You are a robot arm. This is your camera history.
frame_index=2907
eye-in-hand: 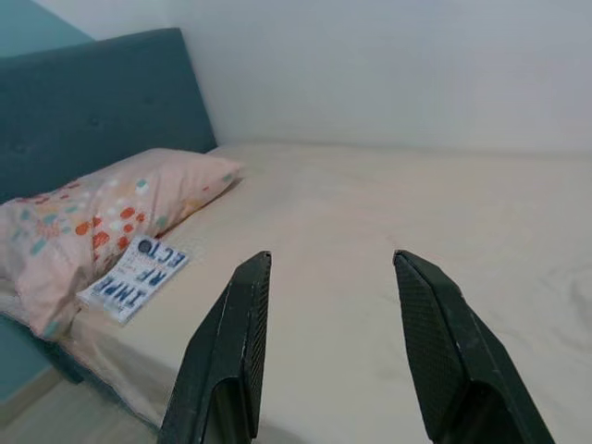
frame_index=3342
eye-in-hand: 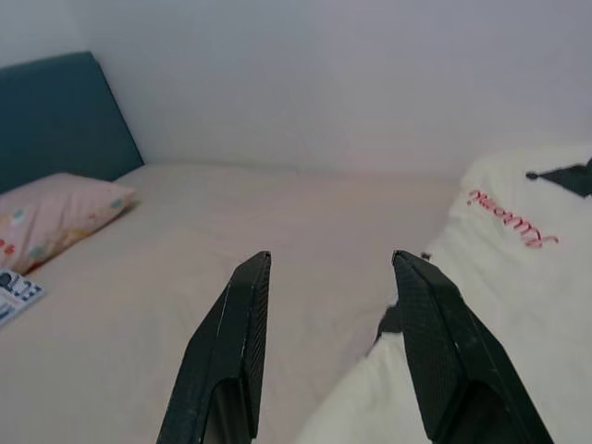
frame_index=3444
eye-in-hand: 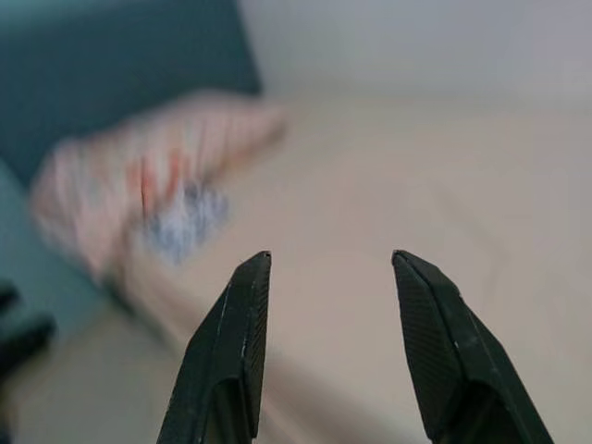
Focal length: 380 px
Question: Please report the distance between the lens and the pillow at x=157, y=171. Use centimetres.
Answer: It's roughly 87.6 cm from the lens.

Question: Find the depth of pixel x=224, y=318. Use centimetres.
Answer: 7.9 cm, roughly.

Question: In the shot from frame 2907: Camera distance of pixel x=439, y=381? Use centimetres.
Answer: 7.8 cm or so.

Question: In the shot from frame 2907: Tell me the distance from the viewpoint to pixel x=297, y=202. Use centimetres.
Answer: Its depth is about 93.0 cm.

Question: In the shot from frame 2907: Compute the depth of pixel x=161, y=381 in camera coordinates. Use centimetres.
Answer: It's about 61.6 cm away.

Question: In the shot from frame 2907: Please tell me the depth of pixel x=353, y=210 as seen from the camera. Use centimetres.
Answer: About 85.2 cm from the camera.

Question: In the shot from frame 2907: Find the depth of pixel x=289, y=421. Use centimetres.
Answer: Depth: 47.7 cm.

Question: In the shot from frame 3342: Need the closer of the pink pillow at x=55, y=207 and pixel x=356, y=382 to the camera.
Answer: Looks like pixel x=356, y=382.

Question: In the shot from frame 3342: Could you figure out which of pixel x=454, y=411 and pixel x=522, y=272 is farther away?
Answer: Pixel x=522, y=272 sits farther back.

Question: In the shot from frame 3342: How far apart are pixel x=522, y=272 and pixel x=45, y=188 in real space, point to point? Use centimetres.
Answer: Roughly 113.3 cm.

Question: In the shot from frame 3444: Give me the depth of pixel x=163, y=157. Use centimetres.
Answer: It's 89.9 cm away.

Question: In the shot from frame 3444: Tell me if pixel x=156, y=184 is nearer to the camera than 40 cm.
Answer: No.

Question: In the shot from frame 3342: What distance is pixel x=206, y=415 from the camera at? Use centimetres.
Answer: Close to 6.1 cm.

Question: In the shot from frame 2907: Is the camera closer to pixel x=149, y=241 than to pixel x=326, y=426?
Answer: No.

